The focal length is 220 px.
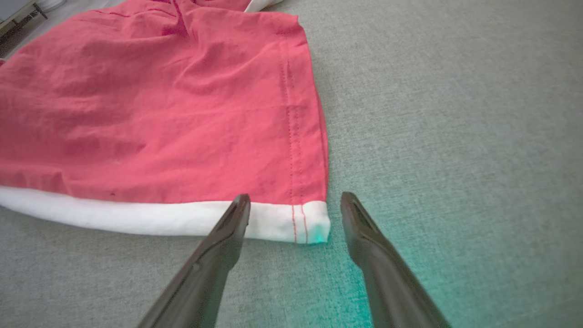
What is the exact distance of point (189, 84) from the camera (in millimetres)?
160

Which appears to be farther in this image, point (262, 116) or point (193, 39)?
point (193, 39)

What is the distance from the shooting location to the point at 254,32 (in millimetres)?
166

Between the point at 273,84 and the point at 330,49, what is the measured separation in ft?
0.206

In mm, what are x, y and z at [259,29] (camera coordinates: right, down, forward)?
(-24, -115, 166)

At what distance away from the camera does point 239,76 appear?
0.155 meters

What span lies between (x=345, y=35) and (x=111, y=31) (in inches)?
7.33

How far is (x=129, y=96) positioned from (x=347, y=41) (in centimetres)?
17.1

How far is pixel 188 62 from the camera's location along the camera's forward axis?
0.550 ft

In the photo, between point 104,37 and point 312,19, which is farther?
point 312,19

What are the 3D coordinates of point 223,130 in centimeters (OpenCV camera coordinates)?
(-4.4, -3.3, 14.4)

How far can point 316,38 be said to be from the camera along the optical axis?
184mm

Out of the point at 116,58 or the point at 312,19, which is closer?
the point at 116,58

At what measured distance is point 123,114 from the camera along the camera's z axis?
15.7 cm

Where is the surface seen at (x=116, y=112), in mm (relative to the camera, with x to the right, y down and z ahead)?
(-125, -50, 156)

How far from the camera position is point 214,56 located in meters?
0.161

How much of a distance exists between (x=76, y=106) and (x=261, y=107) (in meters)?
0.127

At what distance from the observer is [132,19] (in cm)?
17.3

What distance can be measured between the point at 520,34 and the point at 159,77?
0.923ft

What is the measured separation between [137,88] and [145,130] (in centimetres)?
3.7

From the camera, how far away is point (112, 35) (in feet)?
0.541
